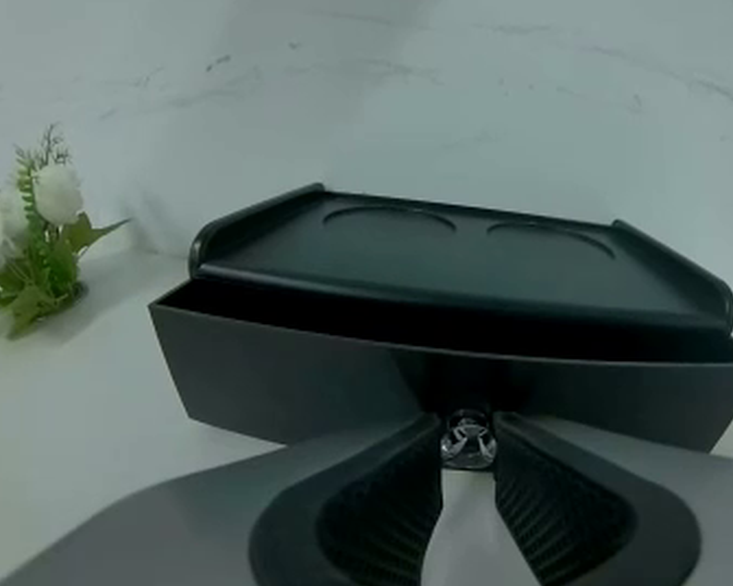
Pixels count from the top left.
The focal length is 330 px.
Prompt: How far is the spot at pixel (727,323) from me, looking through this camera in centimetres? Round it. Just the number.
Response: 9

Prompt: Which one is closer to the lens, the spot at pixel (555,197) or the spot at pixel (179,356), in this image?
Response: spot at pixel (179,356)

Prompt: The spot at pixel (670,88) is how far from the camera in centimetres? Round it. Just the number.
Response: 14

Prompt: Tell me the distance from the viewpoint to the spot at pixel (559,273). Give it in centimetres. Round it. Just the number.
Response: 13

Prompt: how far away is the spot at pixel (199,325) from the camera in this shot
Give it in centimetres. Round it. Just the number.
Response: 13

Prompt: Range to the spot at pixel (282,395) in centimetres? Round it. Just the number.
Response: 13

